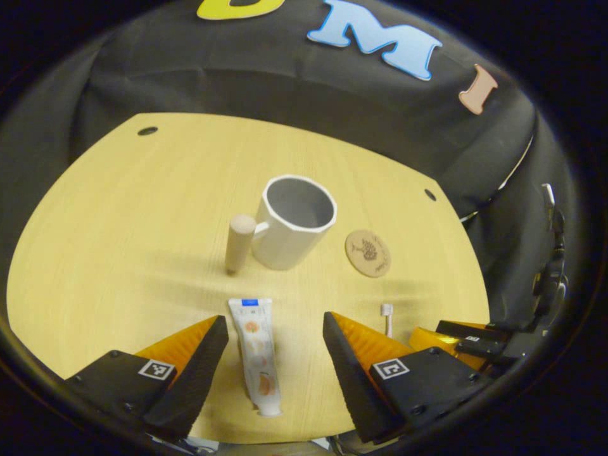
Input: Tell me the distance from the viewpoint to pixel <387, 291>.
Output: 32.2 cm
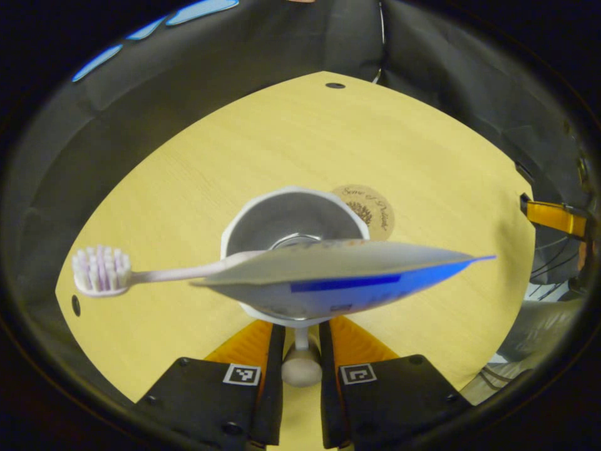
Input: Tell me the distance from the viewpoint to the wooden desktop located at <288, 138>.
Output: 33.6 cm
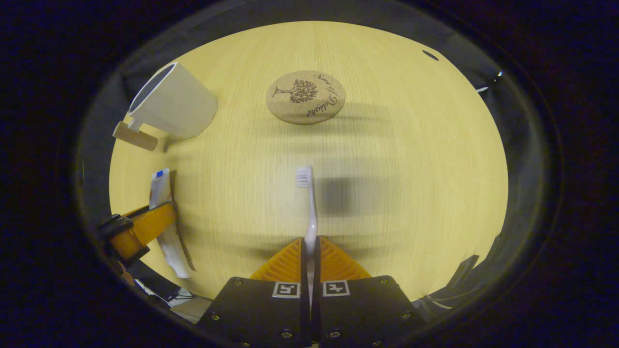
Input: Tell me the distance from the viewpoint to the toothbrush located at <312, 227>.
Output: 14.5 cm
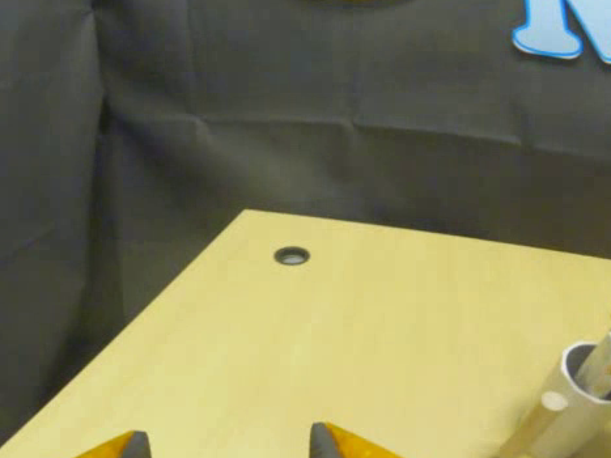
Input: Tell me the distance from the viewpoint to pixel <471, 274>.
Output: 66.1 cm
